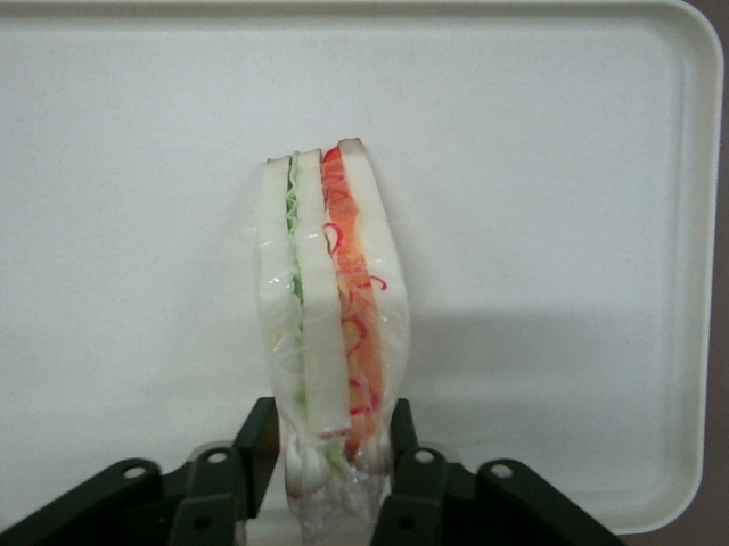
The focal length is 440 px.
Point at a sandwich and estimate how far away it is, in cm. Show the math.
Position in the image: (330, 306)
Endpoints: (265, 352), (409, 329)
Apparent span = √((409 - 265)² + (352 - 329)²) = 146 px
Physical span ≈ 4.5 cm
Depth = focal length × physical span / apparent span = 440 × 4.5 / 146 = 13.6 cm
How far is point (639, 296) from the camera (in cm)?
22.6
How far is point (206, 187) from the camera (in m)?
0.21
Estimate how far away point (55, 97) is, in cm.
20.2
